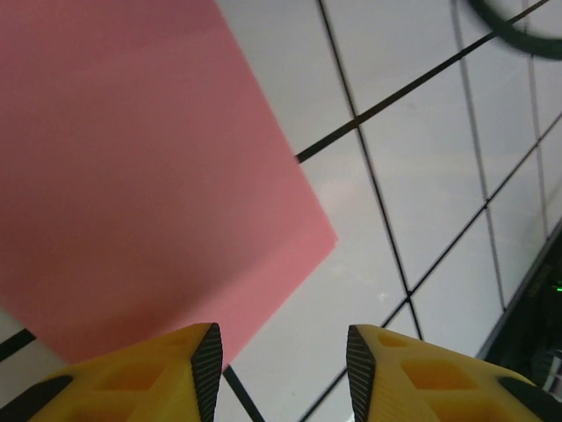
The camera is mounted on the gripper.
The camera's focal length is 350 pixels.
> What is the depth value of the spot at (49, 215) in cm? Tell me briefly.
Somewhere near 8.8 cm.
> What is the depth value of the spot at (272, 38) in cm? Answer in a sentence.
Its depth is about 12.2 cm.
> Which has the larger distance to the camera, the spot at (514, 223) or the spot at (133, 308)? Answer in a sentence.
That's the spot at (514, 223).
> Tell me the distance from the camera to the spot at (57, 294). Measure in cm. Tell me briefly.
Somewhere near 9.0 cm.
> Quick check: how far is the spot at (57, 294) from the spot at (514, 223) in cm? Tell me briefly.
roughly 30.4 cm
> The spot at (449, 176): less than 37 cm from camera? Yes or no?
Yes.
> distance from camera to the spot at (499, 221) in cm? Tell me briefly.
25.4 cm, roughly.
